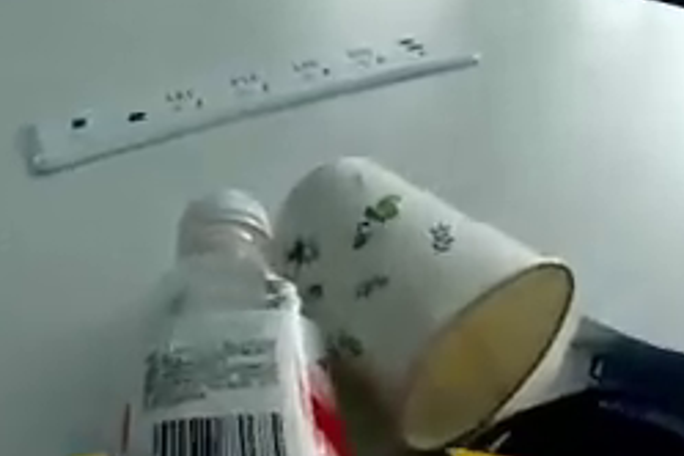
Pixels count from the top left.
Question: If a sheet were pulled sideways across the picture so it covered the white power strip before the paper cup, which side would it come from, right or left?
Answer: left

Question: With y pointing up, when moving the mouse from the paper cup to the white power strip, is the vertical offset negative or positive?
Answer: positive

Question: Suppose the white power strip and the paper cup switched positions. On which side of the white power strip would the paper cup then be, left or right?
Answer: left

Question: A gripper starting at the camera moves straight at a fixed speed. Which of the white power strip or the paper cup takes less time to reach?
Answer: the paper cup

